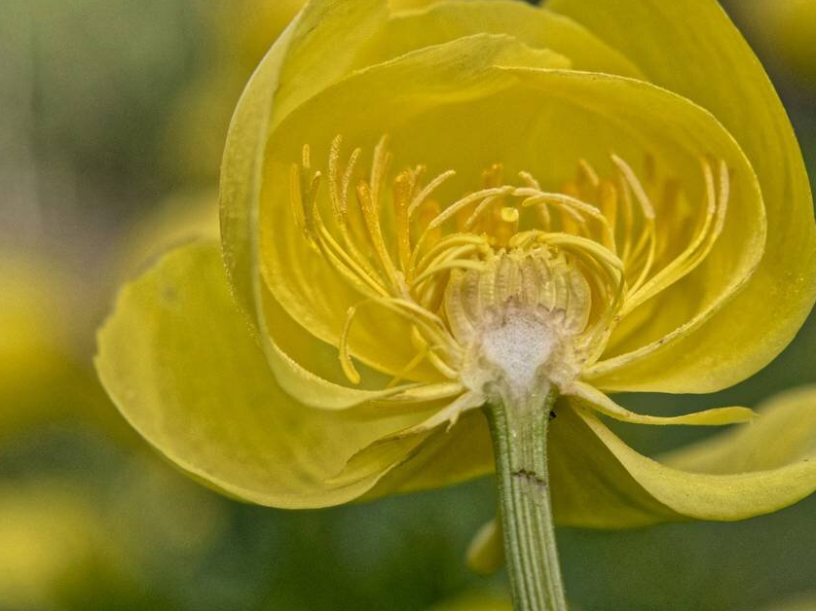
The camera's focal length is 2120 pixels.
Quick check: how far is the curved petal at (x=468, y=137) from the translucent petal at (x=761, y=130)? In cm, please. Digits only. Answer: 1.9
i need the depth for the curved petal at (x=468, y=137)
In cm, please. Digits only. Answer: 12.5
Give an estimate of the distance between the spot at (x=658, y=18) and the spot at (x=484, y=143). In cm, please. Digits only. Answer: 1.3
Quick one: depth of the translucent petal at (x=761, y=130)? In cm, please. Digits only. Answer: 11.5
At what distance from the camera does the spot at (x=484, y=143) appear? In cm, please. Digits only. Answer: 12.6
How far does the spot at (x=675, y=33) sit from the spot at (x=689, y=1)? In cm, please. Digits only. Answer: 0.3
